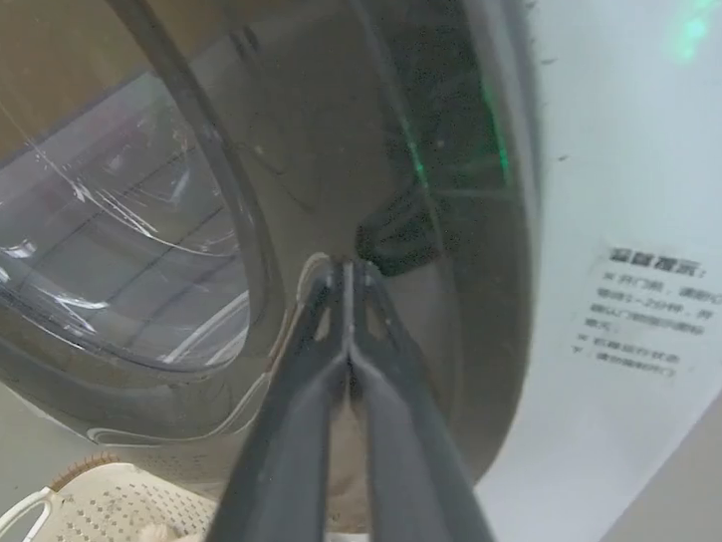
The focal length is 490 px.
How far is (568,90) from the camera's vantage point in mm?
110

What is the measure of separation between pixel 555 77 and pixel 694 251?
59 mm

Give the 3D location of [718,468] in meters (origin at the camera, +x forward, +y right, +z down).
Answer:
(0.586, 0.420, 0.233)

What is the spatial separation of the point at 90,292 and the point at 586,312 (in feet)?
1.087

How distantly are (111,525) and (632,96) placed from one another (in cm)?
60.9

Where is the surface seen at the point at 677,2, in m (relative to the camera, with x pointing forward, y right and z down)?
(0.091, 0.061, -0.051)

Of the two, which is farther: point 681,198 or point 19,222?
point 19,222

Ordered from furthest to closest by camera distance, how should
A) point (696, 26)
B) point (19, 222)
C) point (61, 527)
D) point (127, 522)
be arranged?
1. point (127, 522)
2. point (61, 527)
3. point (19, 222)
4. point (696, 26)

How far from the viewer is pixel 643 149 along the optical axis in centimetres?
11.3

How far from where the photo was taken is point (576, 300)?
0.497 ft

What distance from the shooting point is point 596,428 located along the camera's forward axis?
190 mm

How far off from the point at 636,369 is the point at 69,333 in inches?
13.39

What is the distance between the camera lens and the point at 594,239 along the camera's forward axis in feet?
0.442

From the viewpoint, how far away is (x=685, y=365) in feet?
0.502

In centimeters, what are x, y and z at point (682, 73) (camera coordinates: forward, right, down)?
(10.0, 6.6, -4.1)

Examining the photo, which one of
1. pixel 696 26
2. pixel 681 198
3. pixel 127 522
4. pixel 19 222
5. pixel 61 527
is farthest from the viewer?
pixel 127 522

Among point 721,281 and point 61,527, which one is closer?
point 721,281

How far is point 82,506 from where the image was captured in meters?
0.476

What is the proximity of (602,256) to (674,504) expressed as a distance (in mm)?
580

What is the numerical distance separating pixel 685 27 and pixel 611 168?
0.034m

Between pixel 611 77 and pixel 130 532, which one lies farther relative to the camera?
pixel 130 532

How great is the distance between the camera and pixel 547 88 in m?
0.112

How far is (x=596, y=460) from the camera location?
20.5 cm
